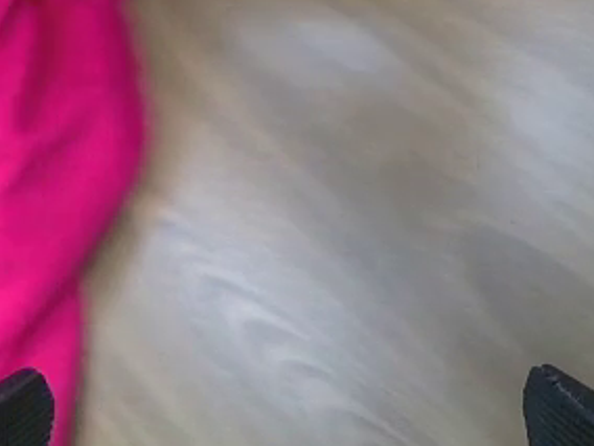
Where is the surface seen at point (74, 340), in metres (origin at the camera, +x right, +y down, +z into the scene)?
(-0.079, 0.042, 0.292)

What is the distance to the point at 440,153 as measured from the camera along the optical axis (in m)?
0.252

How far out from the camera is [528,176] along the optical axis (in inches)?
9.46

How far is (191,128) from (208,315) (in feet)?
0.213

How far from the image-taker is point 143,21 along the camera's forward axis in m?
0.303

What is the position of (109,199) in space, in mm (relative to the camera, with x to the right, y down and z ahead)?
(-65, -8, 291)

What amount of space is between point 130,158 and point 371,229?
9.2cm

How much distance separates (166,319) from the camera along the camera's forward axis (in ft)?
0.927

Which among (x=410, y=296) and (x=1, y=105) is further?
(x=1, y=105)

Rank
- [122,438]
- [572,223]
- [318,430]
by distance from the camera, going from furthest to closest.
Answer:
[122,438] > [318,430] > [572,223]

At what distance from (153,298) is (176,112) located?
66 mm

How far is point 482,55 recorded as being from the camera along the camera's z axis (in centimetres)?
25.1

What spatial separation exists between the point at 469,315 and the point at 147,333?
0.112 meters

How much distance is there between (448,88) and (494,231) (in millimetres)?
46

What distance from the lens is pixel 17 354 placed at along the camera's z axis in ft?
0.955

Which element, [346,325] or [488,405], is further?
[346,325]

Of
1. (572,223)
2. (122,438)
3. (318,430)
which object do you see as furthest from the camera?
(122,438)

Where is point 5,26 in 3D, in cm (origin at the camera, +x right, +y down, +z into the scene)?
(-10.3, -6.9, 29.7)

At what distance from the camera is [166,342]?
282mm

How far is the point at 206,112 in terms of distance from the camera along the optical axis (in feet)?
0.942

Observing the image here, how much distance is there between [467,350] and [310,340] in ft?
0.165

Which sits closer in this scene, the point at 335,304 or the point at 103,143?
the point at 335,304

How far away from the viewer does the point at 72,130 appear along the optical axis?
0.291 meters
